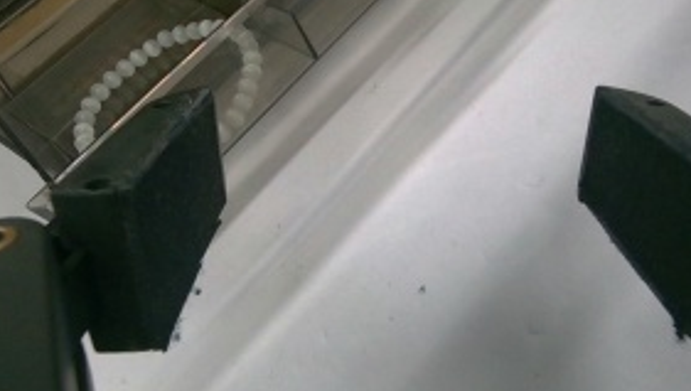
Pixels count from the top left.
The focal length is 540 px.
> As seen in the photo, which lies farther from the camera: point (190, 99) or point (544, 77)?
point (544, 77)
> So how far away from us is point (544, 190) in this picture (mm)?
141 mm
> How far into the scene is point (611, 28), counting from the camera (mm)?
160 mm
